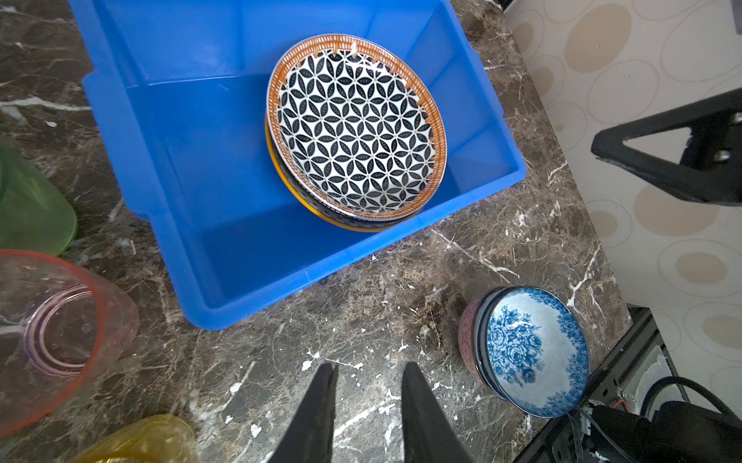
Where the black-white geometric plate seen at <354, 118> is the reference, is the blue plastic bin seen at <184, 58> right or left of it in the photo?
Left

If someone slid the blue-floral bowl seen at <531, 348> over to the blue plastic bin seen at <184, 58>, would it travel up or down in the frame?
Up

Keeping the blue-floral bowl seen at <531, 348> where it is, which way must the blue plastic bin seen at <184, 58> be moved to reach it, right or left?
Right

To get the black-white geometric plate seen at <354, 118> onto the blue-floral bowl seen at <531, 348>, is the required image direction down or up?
Down

